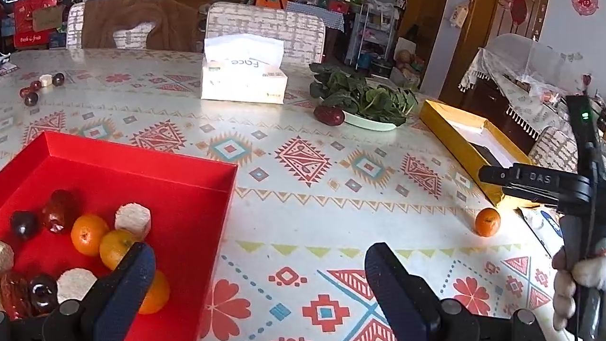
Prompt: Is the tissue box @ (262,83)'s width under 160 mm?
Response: yes

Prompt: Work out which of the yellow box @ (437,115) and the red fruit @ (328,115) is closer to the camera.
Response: the red fruit

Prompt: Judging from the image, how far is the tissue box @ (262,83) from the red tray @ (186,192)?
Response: ~255 mm

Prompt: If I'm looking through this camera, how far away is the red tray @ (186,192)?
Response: ~281 mm

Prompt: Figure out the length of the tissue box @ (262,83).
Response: ~140 mm

